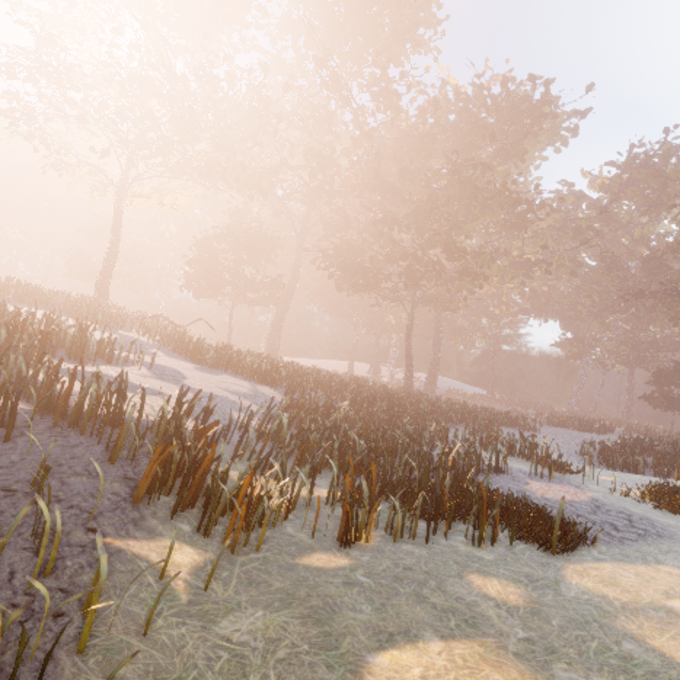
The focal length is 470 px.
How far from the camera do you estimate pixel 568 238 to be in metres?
47.7

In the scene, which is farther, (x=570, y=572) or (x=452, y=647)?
(x=570, y=572)

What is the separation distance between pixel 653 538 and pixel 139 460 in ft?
34.8

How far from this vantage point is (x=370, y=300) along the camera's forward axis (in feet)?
224

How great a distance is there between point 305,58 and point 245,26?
421 inches

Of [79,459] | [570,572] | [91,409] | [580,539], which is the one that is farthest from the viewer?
[580,539]

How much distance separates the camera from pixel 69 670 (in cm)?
336

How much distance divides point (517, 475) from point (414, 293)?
29.5 m

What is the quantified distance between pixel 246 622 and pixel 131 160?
32.3m

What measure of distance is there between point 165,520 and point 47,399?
11.8 feet

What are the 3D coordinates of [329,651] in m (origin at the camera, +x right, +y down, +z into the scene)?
(-0.11, 3.08, 4.44)

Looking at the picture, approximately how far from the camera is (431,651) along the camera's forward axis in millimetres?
4719

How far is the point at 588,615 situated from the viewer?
6.00 metres

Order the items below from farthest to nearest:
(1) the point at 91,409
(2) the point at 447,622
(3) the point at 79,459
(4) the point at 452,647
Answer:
1. (1) the point at 91,409
2. (3) the point at 79,459
3. (2) the point at 447,622
4. (4) the point at 452,647

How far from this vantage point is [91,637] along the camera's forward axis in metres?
3.76

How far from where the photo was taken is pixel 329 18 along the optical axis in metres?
42.8

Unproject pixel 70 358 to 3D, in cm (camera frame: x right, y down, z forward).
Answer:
(-855, 63, 1447)

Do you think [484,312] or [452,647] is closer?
[452,647]

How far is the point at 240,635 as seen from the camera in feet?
14.4

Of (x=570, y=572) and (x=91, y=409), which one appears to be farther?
(x=91, y=409)

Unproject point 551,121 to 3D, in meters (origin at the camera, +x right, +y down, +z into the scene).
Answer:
(23.04, -23.78, 53.24)

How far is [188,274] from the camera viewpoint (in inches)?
1725

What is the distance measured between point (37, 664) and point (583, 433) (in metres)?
43.8
